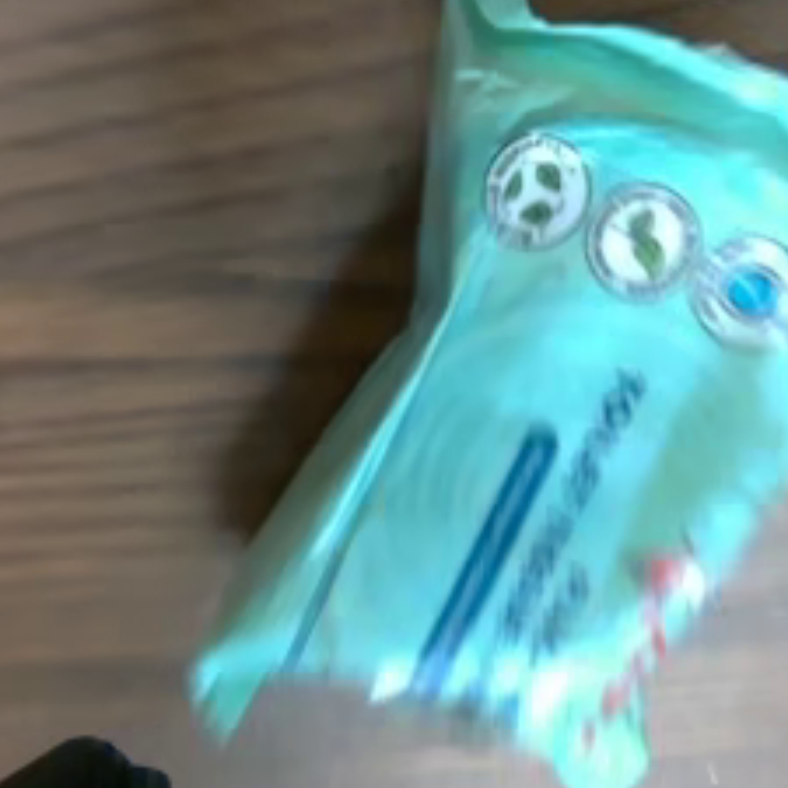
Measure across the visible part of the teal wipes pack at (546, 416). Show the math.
Physical size: about 9.9 cm
Endpoints: (393, 700), (740, 59)
Apparent size = sqrt((740 - 393)^2 + (700 - 59)^2) = 729 px
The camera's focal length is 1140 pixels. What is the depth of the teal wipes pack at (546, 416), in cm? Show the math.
Distance from the camera = focal length * physical size / apparent size = 1140 * 9.9 / 729 = 15.5 cm
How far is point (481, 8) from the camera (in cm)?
13.9
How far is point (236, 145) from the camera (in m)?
0.160
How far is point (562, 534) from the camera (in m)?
0.155
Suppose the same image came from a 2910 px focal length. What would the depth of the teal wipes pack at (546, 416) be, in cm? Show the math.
Distance from the camera = focal length * physical size / apparent size = 2910 * 9.9 / 729 = 39.5 cm
